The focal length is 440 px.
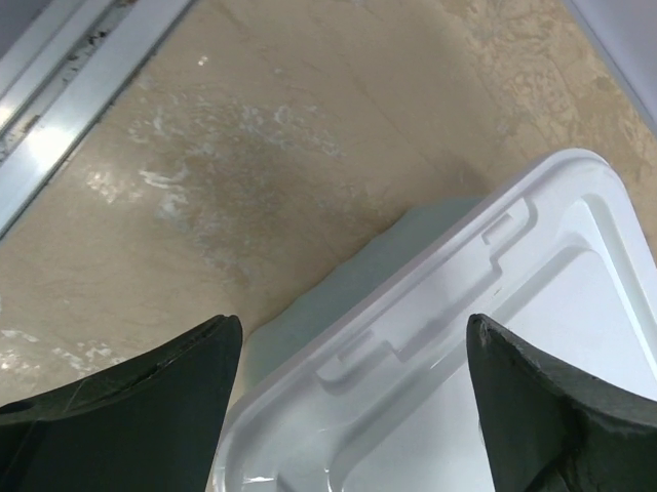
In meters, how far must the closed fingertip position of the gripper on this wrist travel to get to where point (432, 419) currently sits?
0.055

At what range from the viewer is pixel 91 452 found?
0.073 metres

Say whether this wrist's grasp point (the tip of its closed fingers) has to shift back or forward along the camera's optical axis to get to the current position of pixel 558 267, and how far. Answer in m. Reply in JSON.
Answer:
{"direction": "forward", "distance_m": 0.029}

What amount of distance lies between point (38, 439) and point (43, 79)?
0.261 meters

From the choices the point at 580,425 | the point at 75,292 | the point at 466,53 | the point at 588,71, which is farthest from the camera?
the point at 588,71

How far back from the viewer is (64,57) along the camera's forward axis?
0.865 ft

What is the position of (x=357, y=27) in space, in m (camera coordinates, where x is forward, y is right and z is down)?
(0.296, 0.020, -0.147)

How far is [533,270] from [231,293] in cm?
18.9

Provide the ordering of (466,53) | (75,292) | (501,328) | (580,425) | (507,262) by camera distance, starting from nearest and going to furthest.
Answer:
(580,425)
(501,328)
(507,262)
(75,292)
(466,53)

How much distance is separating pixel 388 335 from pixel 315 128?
0.576 feet

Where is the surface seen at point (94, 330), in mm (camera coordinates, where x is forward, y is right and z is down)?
(271, -135, 50)

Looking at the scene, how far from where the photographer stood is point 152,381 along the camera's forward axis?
9.2 cm

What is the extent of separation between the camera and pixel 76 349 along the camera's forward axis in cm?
26.9

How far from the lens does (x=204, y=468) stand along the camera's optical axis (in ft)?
0.393

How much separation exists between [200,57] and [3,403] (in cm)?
22.5

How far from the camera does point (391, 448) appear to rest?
162 millimetres

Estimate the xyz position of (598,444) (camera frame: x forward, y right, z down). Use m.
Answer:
(0.058, 0.039, 0.028)

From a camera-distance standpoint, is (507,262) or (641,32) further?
(641,32)

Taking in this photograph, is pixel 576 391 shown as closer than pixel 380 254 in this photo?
Yes

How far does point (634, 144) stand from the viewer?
0.392m

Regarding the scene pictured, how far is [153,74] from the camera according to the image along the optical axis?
264 millimetres

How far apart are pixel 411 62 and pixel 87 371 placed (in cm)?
28.9

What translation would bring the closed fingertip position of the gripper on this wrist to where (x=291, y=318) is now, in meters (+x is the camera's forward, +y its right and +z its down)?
(0.143, -0.032, 0.021)

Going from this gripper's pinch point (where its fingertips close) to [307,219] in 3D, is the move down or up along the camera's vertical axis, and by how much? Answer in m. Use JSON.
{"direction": "up", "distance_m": 0.044}

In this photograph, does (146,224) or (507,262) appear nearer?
(507,262)

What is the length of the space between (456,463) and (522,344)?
9.0 centimetres

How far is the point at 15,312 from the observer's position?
25.8 cm
